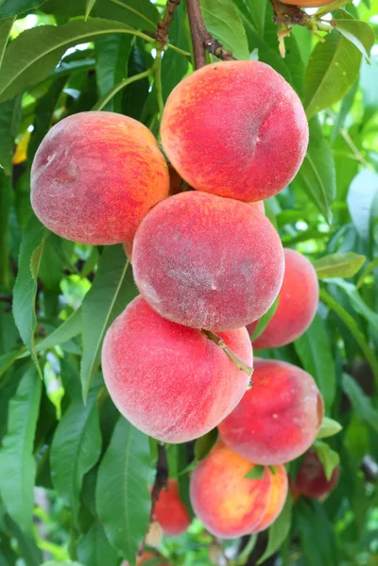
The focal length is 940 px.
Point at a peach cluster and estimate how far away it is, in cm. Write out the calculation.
Pixel: (197, 276)
Edges: (175, 88), (243, 533)
Apparent size = sqrt((243 - 175)^2 + (533 - 88)^2) = 450 px
Real size: about 21.8 cm
Distance = focal length * real size / apparent size = 940 * 21.8 / 450 = 45.5 cm
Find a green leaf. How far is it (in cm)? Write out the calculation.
Pixel: (28, 283)
Edges: (34, 217), (38, 368)
Apparent size = sqrt((38 - 34)^2 + (368 - 217)^2) = 151 px
Real size: about 8.5 cm
Distance = focal length * real size / apparent size = 940 * 8.5 / 151 = 52.9 cm
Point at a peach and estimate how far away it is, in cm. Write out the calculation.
Pixel: (172, 374)
Edges: (104, 343), (236, 404)
Apparent size = sqrt((236 - 104)^2 + (404 - 343)^2) = 145 px
Real size: about 7.1 cm
Distance = focal length * real size / apparent size = 940 * 7.1 / 145 = 46.0 cm
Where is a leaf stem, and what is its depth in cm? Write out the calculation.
Pixel: (229, 352)
Edges: (202, 328), (251, 381)
Apparent size = sqrt((251 - 202)^2 + (381 - 328)^2) = 72 px
Real size: about 3.6 cm
Distance = focal length * real size / apparent size = 940 * 3.6 / 72 = 47.0 cm
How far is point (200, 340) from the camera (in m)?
0.46
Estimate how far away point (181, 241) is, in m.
0.43
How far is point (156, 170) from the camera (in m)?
0.46
